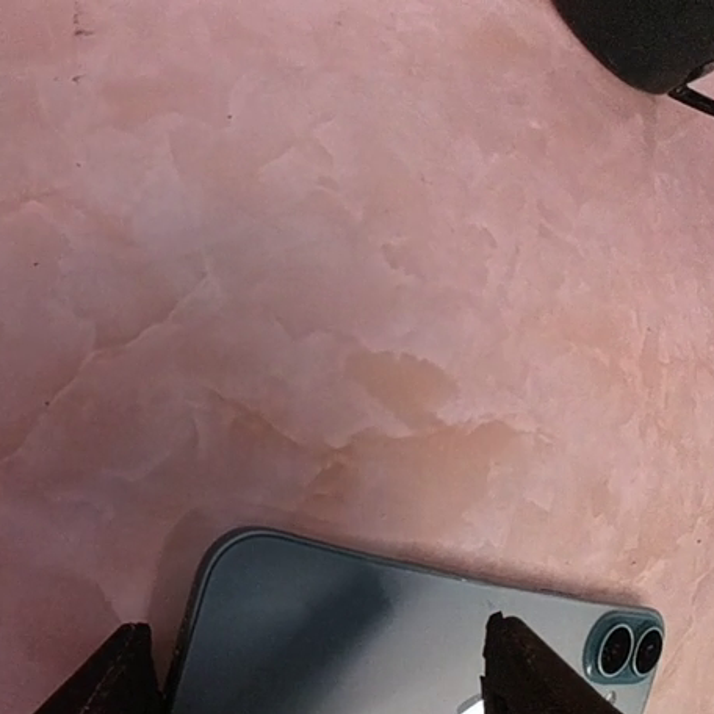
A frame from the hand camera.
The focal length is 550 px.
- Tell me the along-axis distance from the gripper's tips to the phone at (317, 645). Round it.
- about 1 cm
